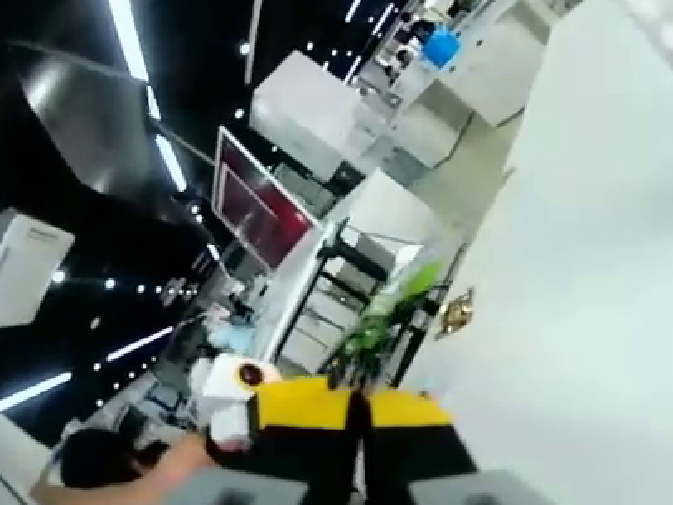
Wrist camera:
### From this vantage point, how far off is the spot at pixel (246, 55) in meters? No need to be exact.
3.8

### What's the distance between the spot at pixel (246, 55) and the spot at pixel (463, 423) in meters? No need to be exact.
4.6

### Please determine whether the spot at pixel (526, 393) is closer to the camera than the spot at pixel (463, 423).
Yes.

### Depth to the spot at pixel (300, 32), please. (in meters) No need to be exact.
4.4

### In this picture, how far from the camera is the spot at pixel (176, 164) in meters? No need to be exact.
4.2

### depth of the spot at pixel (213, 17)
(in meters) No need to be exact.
2.7

